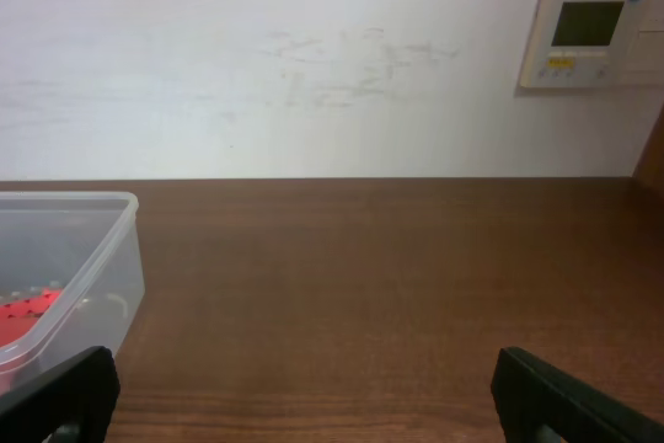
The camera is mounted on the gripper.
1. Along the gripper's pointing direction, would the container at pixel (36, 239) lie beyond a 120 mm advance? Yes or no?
yes
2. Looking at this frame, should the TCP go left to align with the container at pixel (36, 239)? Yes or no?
yes
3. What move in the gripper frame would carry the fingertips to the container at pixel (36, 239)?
246 mm left, then 96 mm down, then 250 mm forward
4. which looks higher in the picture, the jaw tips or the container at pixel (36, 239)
the container at pixel (36, 239)
